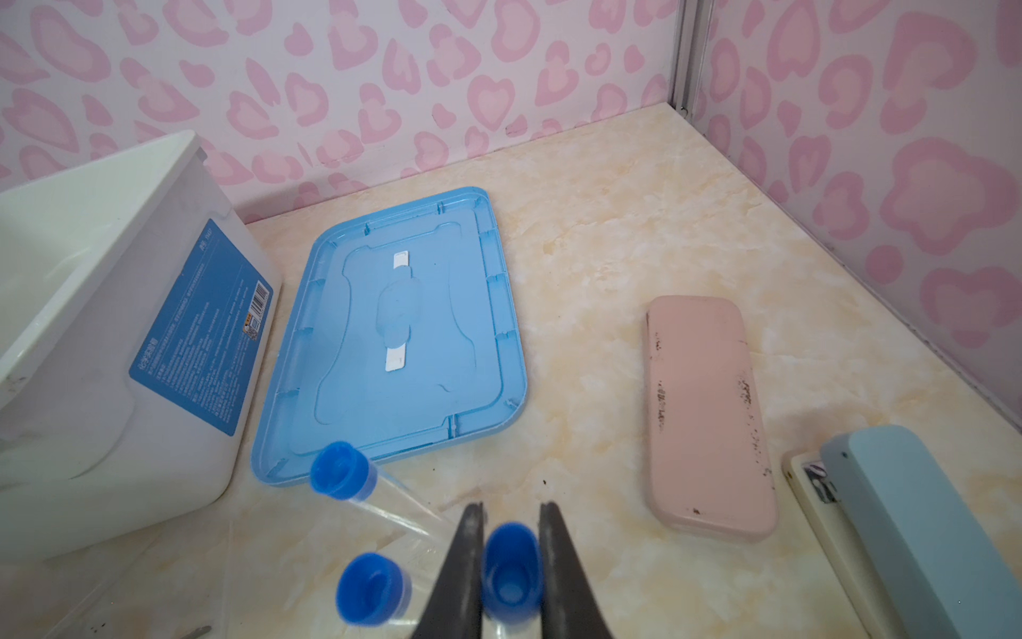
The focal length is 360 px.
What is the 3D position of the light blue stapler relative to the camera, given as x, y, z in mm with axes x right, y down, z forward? (181, 86, 160)
